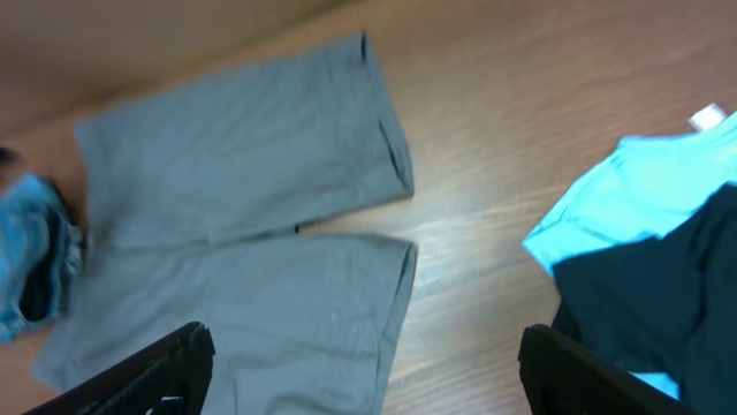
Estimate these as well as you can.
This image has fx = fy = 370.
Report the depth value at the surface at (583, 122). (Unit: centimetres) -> 47.3
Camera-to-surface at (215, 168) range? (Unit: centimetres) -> 57.3
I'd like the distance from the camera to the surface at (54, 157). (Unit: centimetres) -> 64.7
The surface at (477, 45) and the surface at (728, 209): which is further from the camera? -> surface at (477, 45)
